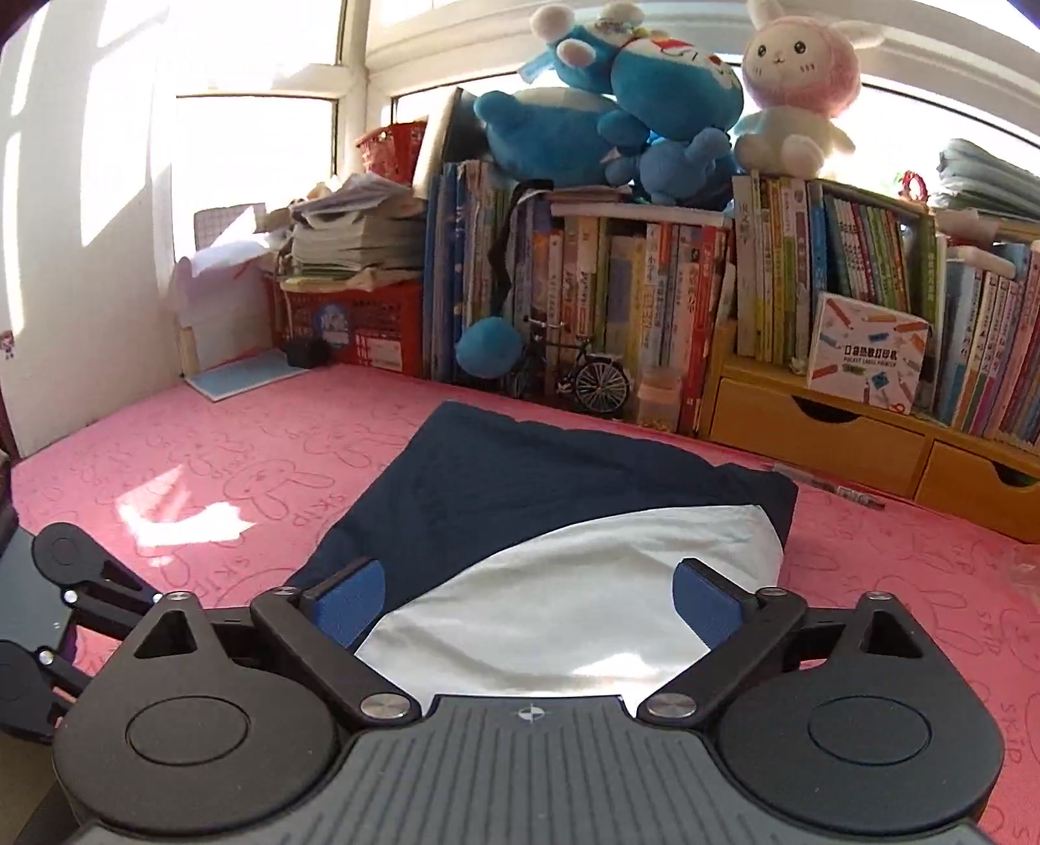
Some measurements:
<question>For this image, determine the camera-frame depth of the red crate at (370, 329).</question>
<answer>~659 millimeters</answer>
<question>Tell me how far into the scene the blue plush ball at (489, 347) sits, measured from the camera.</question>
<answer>~557 millimeters</answer>
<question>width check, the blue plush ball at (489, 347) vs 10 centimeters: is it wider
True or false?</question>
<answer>false</answer>
